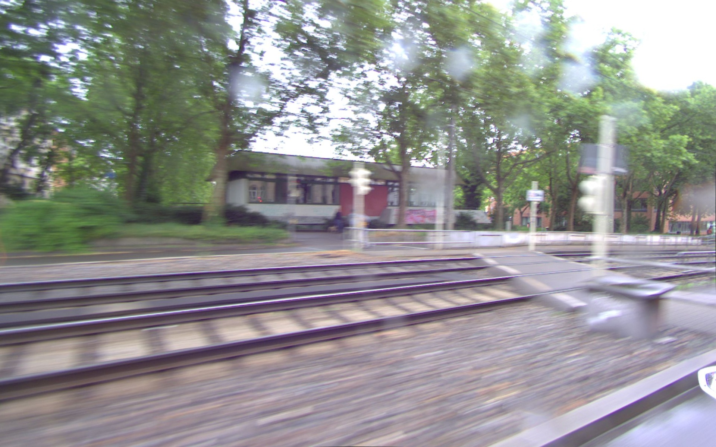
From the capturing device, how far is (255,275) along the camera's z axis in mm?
7465

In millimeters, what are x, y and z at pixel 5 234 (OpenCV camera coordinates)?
(-10780, 251, 11122)

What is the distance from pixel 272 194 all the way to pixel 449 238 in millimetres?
20238

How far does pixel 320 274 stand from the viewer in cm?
828

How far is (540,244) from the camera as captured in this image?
18.1 metres

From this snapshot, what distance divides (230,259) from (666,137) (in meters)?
33.5

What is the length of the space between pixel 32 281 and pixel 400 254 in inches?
348

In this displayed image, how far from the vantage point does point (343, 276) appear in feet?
25.1

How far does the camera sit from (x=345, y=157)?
29.2 m

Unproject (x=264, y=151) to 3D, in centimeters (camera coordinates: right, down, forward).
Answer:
(-611, -459, 2347)

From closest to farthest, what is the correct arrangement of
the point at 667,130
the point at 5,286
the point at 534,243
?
the point at 5,286, the point at 534,243, the point at 667,130

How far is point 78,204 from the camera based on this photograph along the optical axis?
484 inches

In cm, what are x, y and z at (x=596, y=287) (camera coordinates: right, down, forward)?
(316, 79, 494)

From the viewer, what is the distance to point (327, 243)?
1541cm

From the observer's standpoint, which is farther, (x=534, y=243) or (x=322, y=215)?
(x=322, y=215)

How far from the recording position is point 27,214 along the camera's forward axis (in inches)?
447

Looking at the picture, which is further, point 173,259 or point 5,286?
point 173,259

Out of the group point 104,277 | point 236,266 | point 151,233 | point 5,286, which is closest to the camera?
point 5,286

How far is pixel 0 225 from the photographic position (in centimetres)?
1120

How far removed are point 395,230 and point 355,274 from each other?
43.4 ft

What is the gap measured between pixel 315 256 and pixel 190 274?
380 centimetres

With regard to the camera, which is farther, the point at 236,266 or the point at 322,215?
the point at 322,215

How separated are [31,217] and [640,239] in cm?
3572
